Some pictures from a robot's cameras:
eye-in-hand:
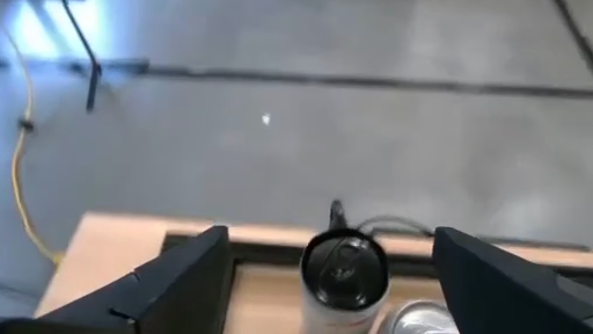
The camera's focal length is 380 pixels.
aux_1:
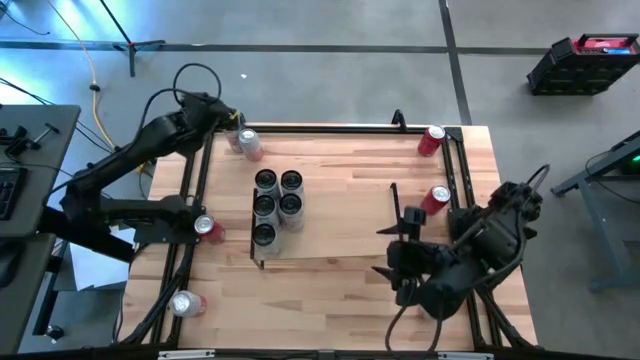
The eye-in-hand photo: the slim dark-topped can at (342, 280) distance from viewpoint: 0.22 meters
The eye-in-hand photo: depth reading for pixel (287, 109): 1.76 meters
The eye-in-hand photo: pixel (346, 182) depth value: 1.50 meters
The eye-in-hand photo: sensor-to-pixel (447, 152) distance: 1.58 meters
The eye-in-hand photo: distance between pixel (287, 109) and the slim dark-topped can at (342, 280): 1.58 meters
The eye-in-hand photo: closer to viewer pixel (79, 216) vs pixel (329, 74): pixel (79, 216)
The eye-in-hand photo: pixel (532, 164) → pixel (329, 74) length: 1.00 meters
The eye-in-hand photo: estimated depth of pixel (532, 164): 1.53 meters
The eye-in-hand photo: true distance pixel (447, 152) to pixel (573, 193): 0.50 meters
